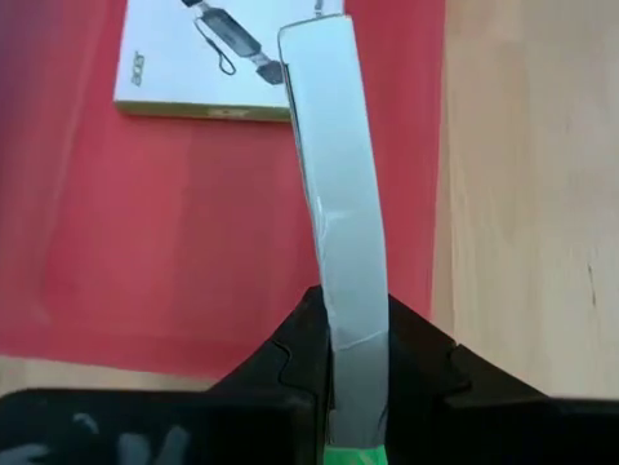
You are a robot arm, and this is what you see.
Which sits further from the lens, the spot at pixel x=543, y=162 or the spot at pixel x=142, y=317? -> The spot at pixel x=543, y=162
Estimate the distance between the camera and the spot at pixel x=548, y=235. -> Roughly 0.226m
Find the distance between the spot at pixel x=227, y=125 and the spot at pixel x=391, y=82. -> Roughly 0.097m
